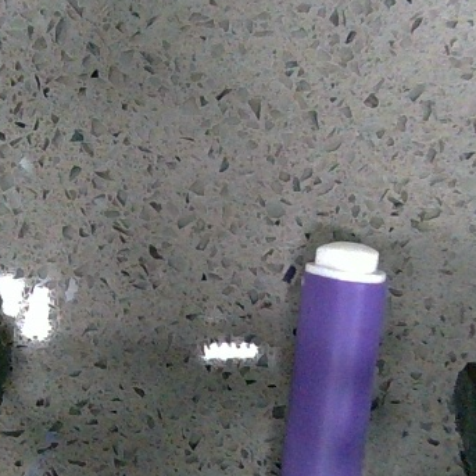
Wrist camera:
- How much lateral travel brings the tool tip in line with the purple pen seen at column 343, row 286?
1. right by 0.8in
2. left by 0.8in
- 1
